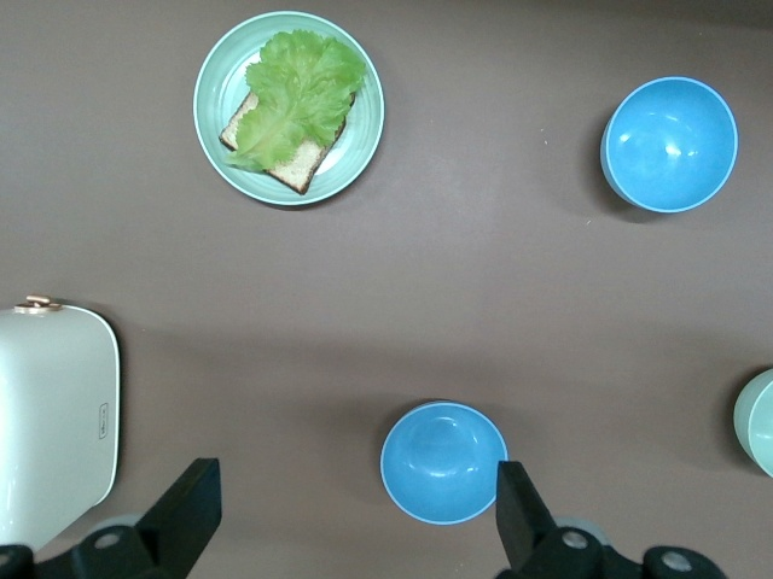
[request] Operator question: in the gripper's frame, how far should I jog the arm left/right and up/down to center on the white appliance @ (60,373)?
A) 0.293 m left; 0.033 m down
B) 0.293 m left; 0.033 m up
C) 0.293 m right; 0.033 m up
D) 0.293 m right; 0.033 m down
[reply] A)
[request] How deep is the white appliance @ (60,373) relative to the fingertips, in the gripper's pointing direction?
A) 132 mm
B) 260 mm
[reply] B)
